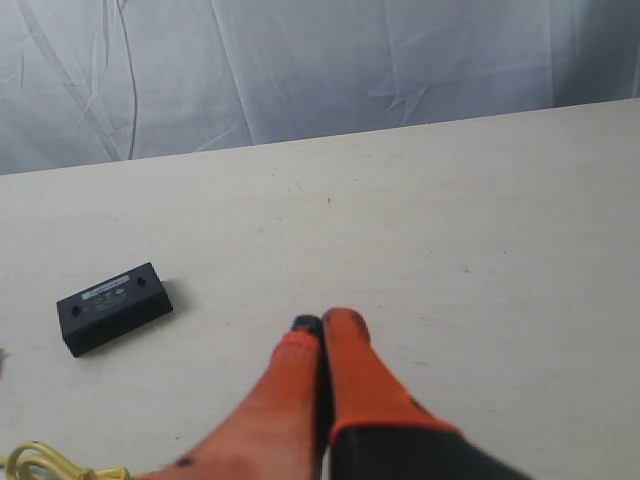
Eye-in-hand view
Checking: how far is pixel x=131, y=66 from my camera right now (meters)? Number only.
0.795
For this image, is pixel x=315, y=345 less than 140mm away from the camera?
yes
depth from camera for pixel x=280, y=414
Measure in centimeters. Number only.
7.5
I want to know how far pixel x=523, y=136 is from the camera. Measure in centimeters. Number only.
59.7
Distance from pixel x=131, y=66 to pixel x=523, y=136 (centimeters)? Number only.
59.8
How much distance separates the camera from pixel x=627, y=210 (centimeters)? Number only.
44.3
